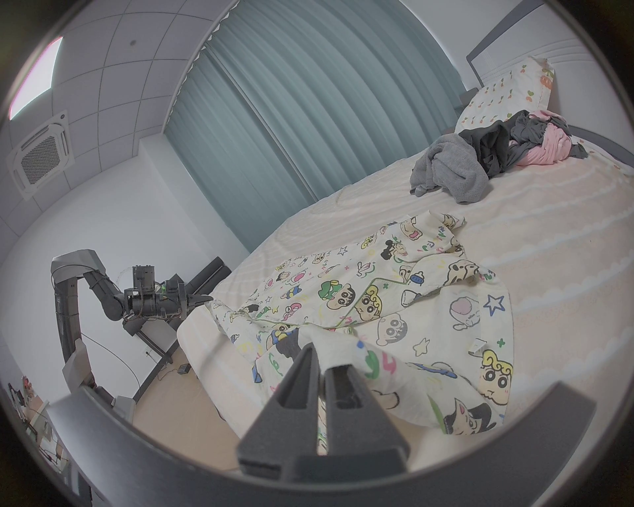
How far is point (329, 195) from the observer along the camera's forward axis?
1.67 meters

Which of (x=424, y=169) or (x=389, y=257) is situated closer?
(x=389, y=257)

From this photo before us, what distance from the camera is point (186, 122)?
164.4 cm

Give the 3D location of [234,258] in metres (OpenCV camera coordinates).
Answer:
(-1.314, 0.080, 2.575)

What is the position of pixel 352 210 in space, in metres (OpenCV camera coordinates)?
(0.141, -0.170, 0.655)

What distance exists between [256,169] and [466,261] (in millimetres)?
2090

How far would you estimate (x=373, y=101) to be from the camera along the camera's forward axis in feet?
3.40

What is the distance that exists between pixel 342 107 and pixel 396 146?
55.8cm

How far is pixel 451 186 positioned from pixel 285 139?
1.66 meters

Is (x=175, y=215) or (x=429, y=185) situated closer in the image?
(x=429, y=185)

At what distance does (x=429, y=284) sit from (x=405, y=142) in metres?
1.47

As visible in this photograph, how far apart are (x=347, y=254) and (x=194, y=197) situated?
281.5cm

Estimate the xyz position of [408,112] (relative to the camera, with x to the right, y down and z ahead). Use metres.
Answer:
(0.714, -1.106, 0.994)

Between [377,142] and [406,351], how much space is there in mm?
1549

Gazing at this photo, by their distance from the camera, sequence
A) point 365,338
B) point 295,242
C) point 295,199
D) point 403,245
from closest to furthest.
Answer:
point 365,338
point 403,245
point 295,242
point 295,199

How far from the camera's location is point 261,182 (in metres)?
1.87

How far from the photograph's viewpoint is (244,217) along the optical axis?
228.6 centimetres

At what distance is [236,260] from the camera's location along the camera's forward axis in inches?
101.81

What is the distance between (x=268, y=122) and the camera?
1422 mm

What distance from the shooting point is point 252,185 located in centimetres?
194.2

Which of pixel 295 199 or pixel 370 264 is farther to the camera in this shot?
pixel 295 199

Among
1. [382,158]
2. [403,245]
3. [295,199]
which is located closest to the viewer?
[403,245]

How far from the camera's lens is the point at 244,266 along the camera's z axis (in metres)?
1.07
